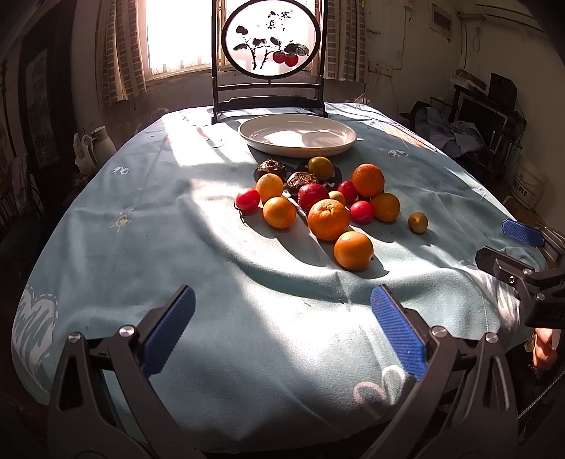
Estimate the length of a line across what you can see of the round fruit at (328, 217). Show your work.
Real size ~ 4.6 cm
Edges: (312, 232), (344, 205)
Size in pixels = sqrt((344 - 312)**2 + (232 - 205)**2) = 42 px
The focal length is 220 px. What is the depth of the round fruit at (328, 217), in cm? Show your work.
Depth = focal length * real size / size in pixels = 220 * 4.6 / 42 = 24.1 cm
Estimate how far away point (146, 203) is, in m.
0.286
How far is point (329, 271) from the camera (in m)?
0.196
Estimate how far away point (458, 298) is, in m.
0.153
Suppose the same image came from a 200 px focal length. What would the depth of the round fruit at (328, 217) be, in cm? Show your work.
Depth = focal length * real size / size in pixels = 200 * 4.6 / 42 = 21.9 cm
